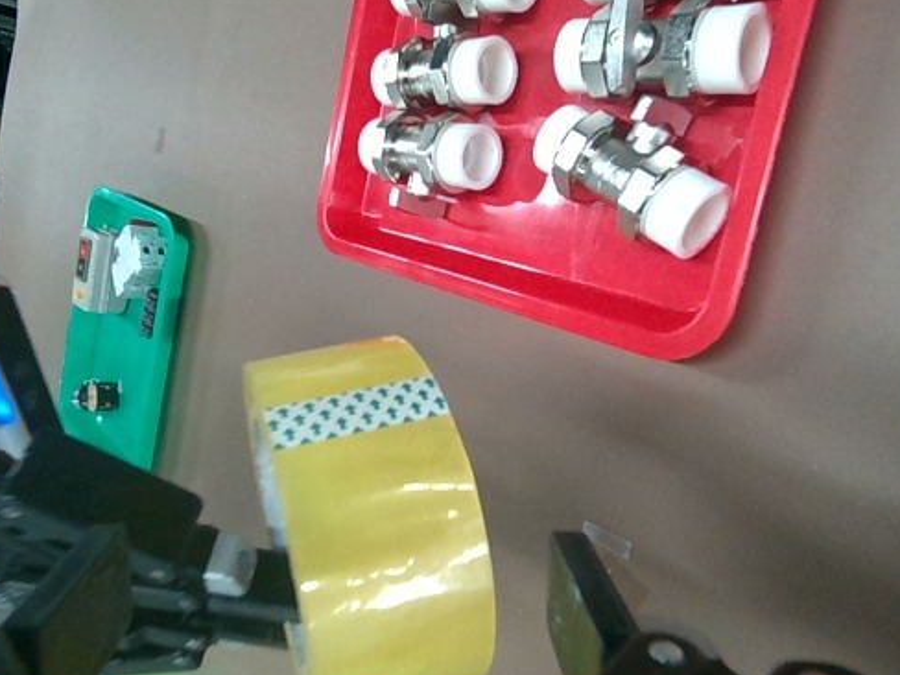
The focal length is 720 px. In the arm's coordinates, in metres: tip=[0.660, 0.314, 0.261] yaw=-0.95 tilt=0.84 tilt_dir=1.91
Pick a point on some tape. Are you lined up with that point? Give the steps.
Tape: pixel (371, 500)
Where the gripper would land if it went straight down: (768, 437)
Error right in the image ≈ -0.030 m
Error up in the image ≈ 0.002 m
Image right, in the arm's axes = (cos(yaw), sin(yaw)) = (cos(-0.95), sin(-0.95)) = (0.582, -0.813)
Image up, in the arm's axes = (-sin(yaw), cos(yaw)) = (0.813, 0.582)
Move = error right × image right + error up × image up = -0.030 × (0.582, -0.813) + 0.002 × (0.813, 0.582) = (-0.016, 0.026) m
Target = tip + move = (0.660, 0.314) + (-0.016, 0.026) = (0.644, 0.340) m
Distance to move = √((-0.016)² + 0.026²) = 0.031 m
Lined up (within 0.02 m)? 0.031 ≥ 0.02, so no
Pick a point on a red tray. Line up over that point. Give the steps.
Red tray: pixel (526, 251)
Where the gripper would land if it went straight down: (768, 437)
Error right in the image ≈ -0.138 m
Error up in the image ≈ 0.106 m
Image right, in the arm's axes = (cos(yaw), sin(yaw)) = (cos(-0.95), sin(-0.95)) = (0.582, -0.813)
Image up, in the arm's axes = (-sin(yaw), cos(yaw)) = (0.813, 0.582)
Move = error right × image right + error up × image up = -0.138 × (0.582, -0.813) + 0.106 × (0.813, 0.582) = (0.006, 0.174) m
Target = tip + move = (0.660, 0.314) + (0.006, 0.174) = (0.666, 0.488) m
Distance to move = √(0.006² + 0.174²) = 0.174 m
Lined up to begin with (within 0.02 m)? 0.174 ≥ 0.02, so no
